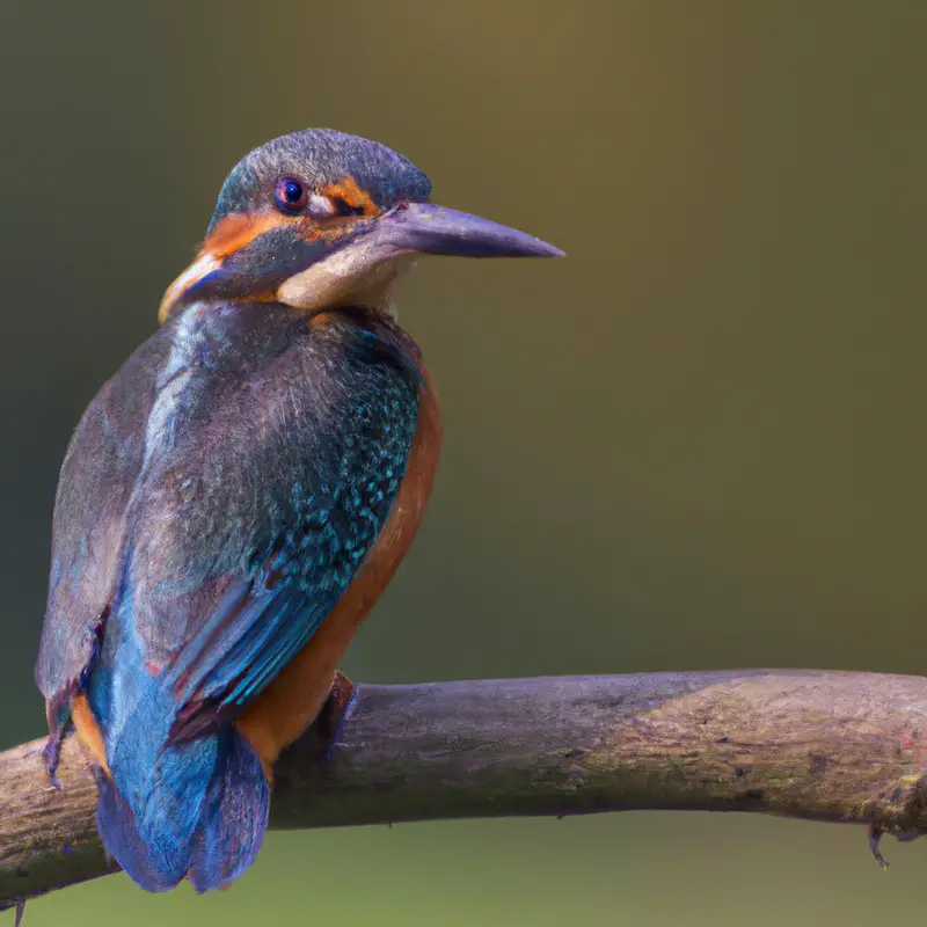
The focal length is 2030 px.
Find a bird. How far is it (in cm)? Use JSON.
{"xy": [243, 500], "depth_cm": 35.6}
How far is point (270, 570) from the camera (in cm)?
35.4
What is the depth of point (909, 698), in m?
0.377
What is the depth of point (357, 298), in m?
0.397
